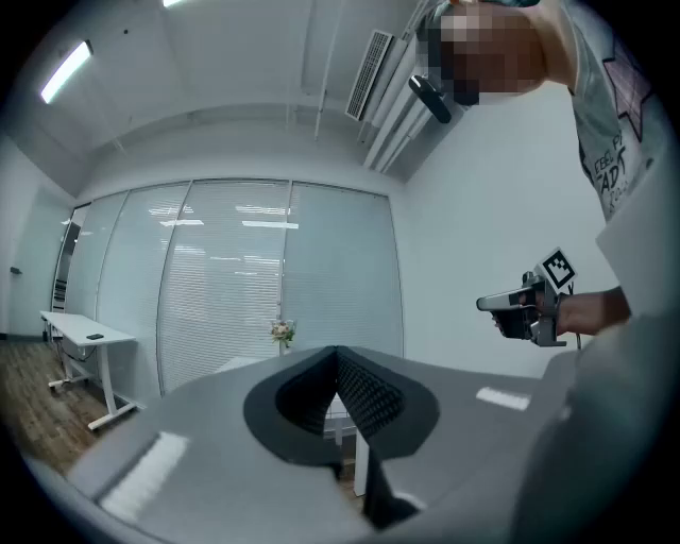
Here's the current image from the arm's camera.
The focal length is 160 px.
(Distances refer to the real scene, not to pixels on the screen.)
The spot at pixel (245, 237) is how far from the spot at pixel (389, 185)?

1.75 m

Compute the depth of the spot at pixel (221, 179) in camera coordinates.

1.33 m

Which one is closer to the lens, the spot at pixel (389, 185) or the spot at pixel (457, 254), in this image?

The spot at pixel (457, 254)

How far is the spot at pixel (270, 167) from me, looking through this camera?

1.50 m

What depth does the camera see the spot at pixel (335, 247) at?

1.44 m

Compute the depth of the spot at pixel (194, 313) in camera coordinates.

1.01 m

